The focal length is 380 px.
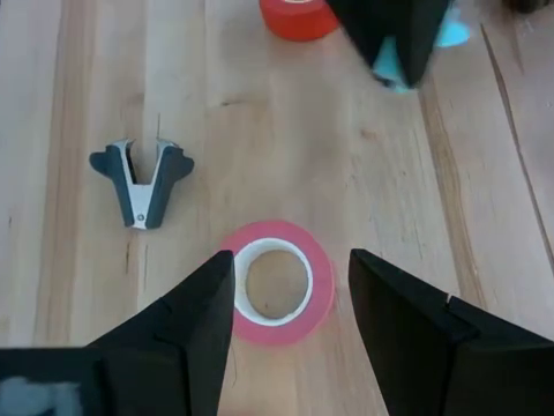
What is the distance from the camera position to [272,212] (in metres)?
0.22

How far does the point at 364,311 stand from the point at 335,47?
19.8 centimetres

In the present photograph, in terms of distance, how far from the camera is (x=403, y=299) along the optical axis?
0.246ft

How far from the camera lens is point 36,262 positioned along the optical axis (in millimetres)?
239

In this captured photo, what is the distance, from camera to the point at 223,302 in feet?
0.28

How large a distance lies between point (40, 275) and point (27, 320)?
0.03 metres

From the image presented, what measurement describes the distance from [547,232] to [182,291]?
193 millimetres

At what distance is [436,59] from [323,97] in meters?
0.07

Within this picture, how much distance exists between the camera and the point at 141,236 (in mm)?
231

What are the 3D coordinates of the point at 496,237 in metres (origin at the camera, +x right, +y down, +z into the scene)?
(0.113, 0.015, 0.195)

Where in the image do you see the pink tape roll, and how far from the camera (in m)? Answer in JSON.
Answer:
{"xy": [275, 283], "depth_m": 0.209}

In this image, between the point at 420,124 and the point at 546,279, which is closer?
the point at 546,279

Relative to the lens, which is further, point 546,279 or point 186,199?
point 186,199

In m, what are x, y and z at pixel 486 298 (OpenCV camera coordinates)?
(0.104, 0.045, 0.189)

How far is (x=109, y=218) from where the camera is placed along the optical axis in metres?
0.24

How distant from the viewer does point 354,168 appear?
0.719 feet

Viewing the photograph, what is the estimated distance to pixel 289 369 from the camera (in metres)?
0.20

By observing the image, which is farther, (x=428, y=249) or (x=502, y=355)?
(x=428, y=249)
